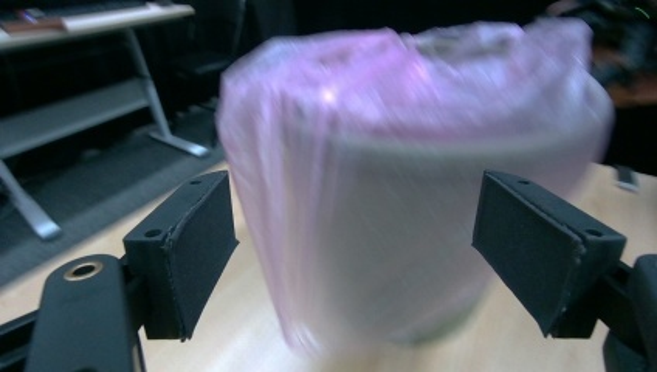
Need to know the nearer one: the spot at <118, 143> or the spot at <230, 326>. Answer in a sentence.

Pretty sure it's the spot at <230, 326>.

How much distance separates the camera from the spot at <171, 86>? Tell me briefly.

Looks like 2.09 meters.

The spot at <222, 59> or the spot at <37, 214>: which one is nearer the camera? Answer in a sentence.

The spot at <37, 214> is nearer the lens.

